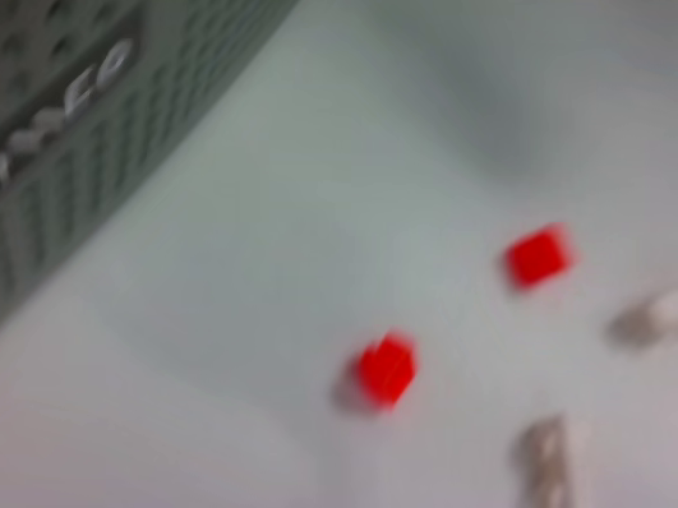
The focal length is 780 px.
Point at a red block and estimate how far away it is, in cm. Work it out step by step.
Pixel: (538, 258)
Opposite edges: (510, 271), (566, 243)
Span in the image = √((566 − 510)² + (271 − 243)²) = 63 px
Physical span ≈ 2.1 cm
Distance = focal length × physical span ÷ span in the image = 780 × 2.1 ÷ 63 = 26.0 cm
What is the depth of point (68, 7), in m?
0.126
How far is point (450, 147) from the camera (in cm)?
29.3
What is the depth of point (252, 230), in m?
0.263
